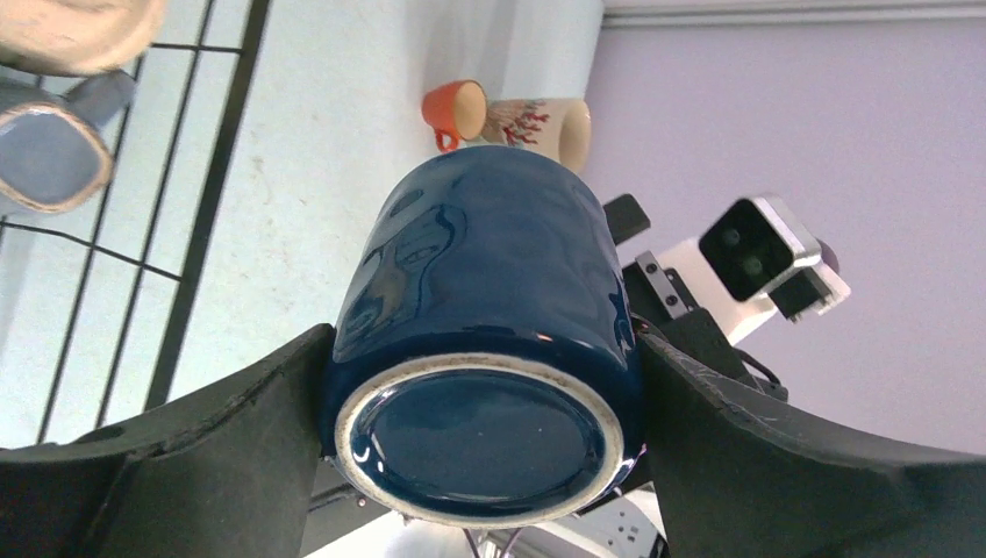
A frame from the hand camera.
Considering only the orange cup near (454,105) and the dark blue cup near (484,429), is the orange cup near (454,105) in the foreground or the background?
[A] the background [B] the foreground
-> A
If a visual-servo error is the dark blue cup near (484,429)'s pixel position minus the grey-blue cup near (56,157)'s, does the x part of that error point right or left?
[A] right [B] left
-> A
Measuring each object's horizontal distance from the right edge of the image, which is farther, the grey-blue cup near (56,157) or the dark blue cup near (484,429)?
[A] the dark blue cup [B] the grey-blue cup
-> B
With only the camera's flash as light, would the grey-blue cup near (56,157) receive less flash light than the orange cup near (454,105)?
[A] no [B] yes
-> A
